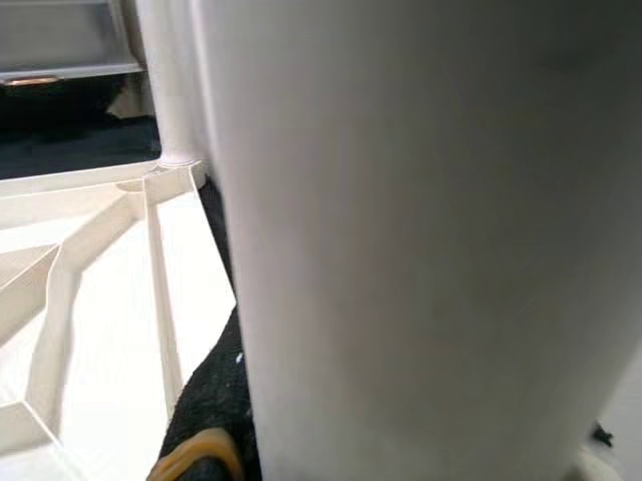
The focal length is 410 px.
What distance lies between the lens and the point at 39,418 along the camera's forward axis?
197 mm

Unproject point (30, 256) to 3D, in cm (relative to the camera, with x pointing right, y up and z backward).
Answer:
(-22.0, -1.5, -29.8)

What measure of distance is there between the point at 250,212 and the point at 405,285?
25 mm

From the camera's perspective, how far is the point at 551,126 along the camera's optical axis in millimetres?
61

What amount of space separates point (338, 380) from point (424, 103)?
39 millimetres

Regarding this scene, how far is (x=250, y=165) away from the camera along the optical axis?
2.54 inches

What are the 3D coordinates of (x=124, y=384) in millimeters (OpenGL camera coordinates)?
(-106, -79, -211)

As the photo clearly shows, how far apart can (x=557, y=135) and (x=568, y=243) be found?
0.81 inches

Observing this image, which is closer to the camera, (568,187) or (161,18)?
(568,187)

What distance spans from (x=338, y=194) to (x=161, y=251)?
266mm

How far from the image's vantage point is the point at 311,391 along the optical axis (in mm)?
58

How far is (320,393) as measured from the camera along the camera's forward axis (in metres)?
0.058

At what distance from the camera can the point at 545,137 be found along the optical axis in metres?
0.062

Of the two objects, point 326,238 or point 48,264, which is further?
point 48,264

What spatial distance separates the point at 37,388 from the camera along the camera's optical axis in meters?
0.206

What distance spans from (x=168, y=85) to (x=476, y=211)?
17.21 inches

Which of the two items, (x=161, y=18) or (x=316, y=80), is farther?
(x=161, y=18)

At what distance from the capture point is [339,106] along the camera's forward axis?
0.219 feet

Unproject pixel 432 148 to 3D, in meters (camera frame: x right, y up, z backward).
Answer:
(0.017, 0.013, -0.062)

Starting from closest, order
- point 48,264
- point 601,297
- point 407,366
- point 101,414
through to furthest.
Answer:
1. point 407,366
2. point 601,297
3. point 101,414
4. point 48,264

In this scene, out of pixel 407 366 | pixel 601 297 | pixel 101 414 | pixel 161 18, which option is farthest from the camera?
pixel 161 18

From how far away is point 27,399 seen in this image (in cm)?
20.1
